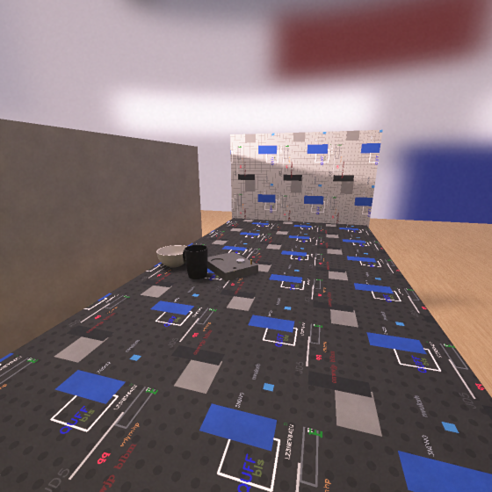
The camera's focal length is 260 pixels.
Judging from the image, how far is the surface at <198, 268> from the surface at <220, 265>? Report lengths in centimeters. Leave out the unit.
8.2
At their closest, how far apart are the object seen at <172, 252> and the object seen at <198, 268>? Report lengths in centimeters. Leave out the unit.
1.1
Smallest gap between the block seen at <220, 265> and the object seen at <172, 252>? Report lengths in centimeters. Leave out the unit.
4.8
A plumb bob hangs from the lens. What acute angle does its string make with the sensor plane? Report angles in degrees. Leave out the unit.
17
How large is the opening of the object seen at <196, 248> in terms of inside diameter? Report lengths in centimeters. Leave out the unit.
6.7
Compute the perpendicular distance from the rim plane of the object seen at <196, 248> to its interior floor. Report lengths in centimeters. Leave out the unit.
8.8
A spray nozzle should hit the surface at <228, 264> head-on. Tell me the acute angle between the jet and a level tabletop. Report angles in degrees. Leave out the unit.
90
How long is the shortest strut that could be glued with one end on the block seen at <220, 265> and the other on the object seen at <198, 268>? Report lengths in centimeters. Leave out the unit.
2.1
